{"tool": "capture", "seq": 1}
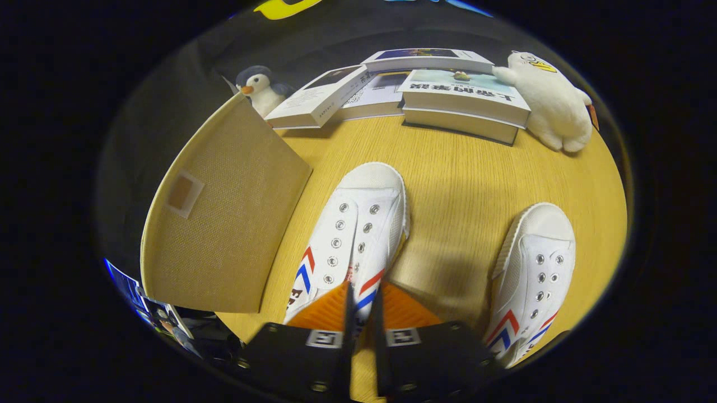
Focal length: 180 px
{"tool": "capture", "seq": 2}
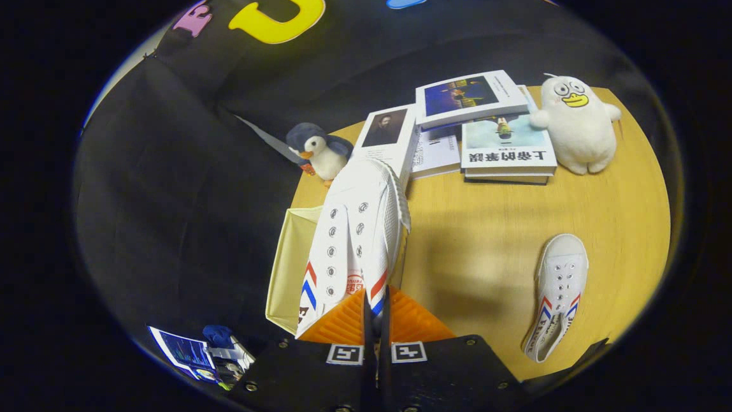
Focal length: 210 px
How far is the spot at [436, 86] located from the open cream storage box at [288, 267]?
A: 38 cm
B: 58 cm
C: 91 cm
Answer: B
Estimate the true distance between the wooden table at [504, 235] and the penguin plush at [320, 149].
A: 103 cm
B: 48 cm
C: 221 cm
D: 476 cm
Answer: B
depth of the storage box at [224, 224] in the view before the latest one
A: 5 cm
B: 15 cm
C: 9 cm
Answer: B
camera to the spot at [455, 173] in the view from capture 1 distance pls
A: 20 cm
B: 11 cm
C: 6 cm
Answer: A
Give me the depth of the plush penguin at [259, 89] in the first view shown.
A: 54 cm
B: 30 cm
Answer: B
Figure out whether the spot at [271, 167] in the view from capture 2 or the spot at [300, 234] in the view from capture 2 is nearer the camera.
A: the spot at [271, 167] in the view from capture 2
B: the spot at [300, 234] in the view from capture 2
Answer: B
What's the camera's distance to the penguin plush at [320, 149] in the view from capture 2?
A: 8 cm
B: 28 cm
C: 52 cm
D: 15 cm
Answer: C
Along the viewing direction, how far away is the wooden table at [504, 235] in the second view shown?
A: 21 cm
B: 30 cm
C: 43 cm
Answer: B
